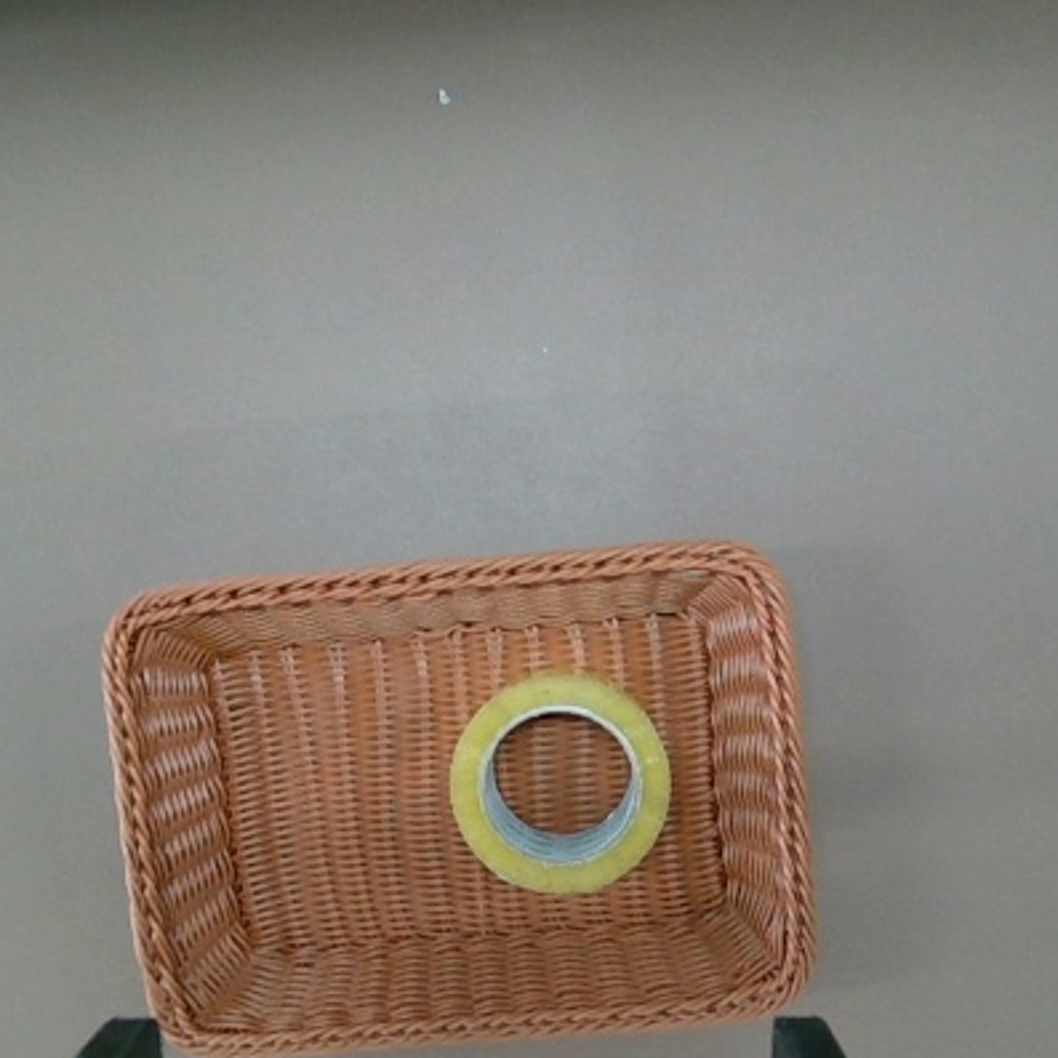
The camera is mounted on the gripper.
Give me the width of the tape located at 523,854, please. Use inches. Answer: 4.3
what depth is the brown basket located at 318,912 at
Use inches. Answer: 22.8
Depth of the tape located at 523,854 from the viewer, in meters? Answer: 0.521
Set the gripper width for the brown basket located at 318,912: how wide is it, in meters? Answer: 0.238
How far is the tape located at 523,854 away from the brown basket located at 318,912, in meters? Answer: 0.138
